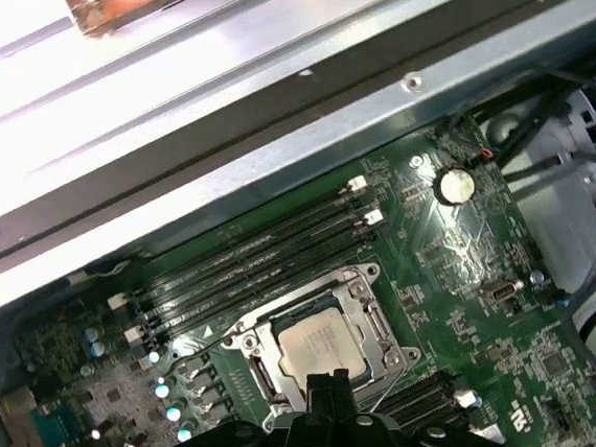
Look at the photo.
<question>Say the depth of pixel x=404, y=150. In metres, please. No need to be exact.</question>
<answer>0.25 m.</answer>
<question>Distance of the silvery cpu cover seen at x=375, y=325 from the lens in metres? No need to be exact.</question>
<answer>Looks like 0.24 m.</answer>
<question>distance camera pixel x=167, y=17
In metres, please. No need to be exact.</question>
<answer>Roughly 0.27 m.</answer>
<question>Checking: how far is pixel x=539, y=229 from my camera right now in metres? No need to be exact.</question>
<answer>Pixel x=539, y=229 sits about 0.26 m away.</answer>
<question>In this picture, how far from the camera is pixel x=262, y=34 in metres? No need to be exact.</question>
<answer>Approximately 0.27 m.</answer>
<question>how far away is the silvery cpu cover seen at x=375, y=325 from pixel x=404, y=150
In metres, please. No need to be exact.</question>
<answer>About 0.10 m.</answer>
